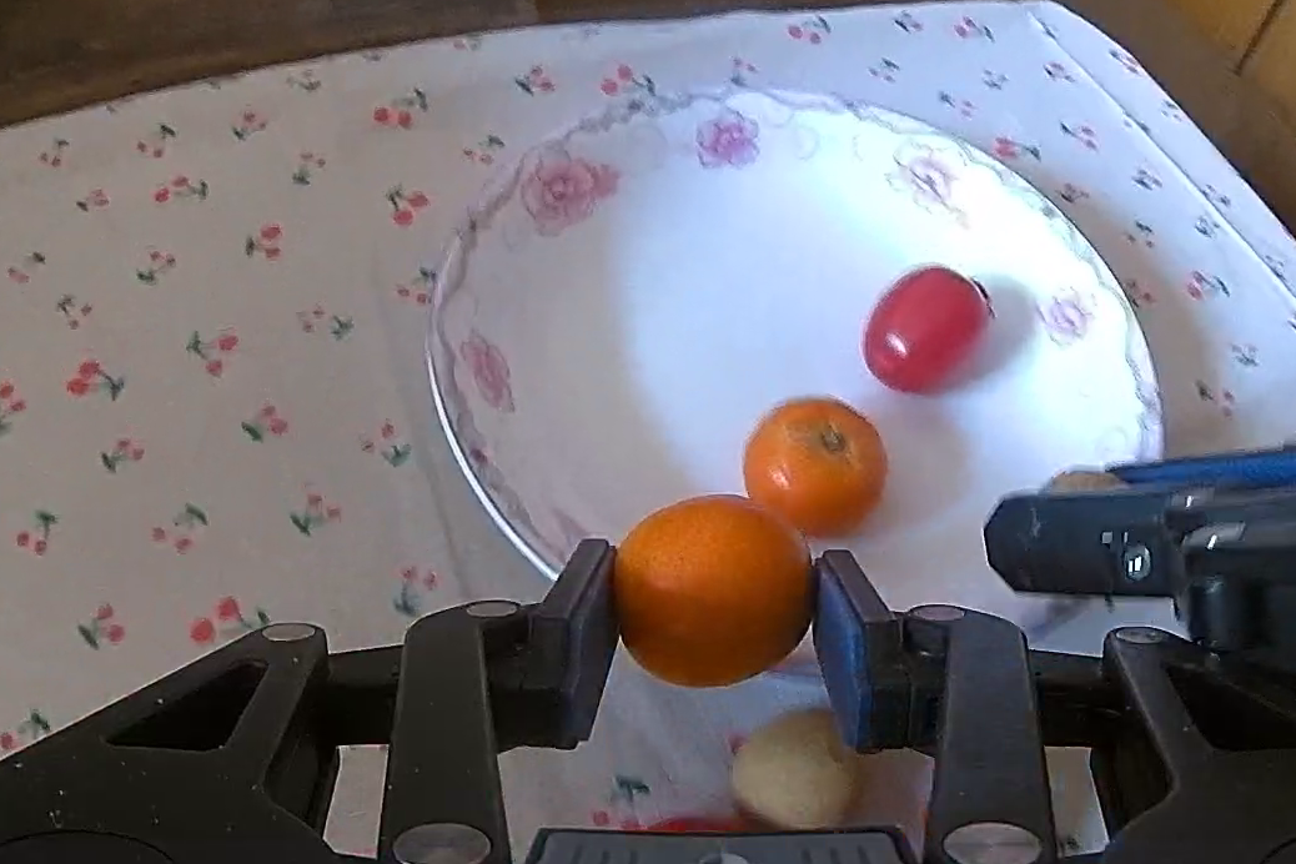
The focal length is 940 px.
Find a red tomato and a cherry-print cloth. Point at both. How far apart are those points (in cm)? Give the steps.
Red tomato: pixel (927, 331), depth: about 23.6 cm
Cherry-print cloth: pixel (103, 325), depth: about 22.8 cm
Difference in the image plane: about 23.2 cm
Depth difference = 23.6 - 22.8 = 0.8 cm
Distance = sqrt(difference in the image plane^2 + depth difference^2) = sqrt(23.2^2 + 0.8^2) = 23.2 cm
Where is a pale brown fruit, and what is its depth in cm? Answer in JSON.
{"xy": [795, 780], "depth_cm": 16.9}
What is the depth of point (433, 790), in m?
0.068
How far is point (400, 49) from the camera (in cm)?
31.7
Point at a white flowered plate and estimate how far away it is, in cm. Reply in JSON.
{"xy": [527, 212], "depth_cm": 24.6}
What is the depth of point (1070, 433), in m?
0.238
